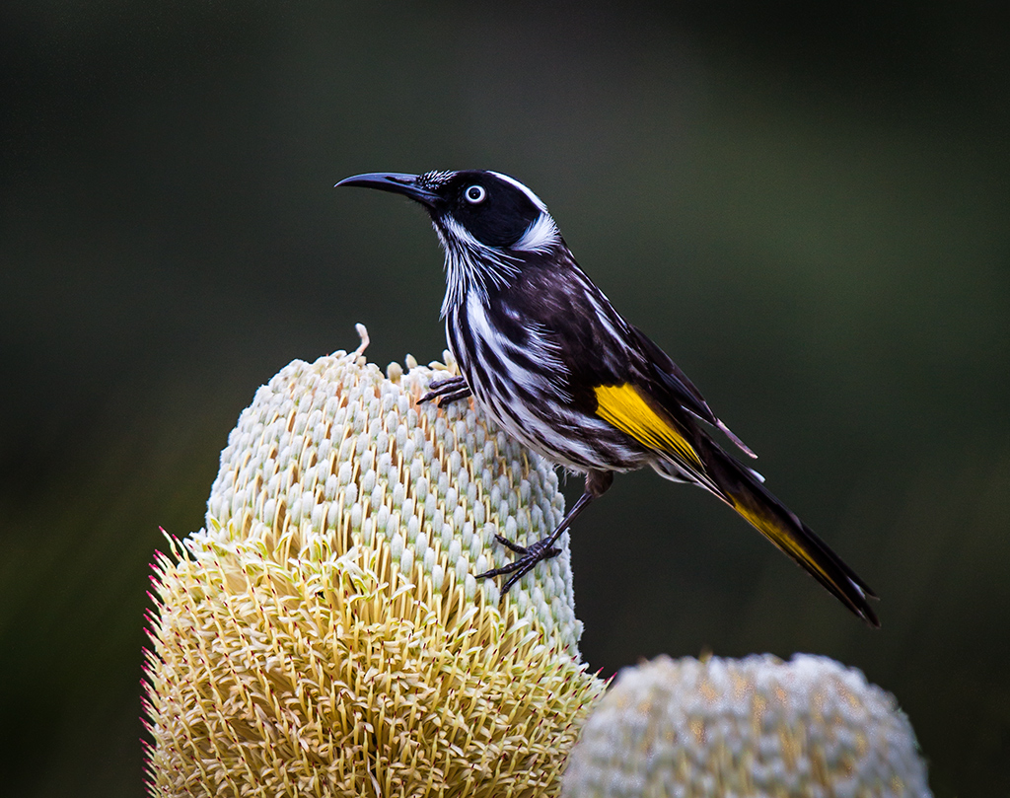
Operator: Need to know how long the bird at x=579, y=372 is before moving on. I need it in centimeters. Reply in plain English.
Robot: Based on the photo, the length of the bird at x=579, y=372 is estimated at 17.0 centimeters.
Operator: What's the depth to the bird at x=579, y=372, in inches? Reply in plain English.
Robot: The bird at x=579, y=372 has a depth from the camera of 14.0 inches.
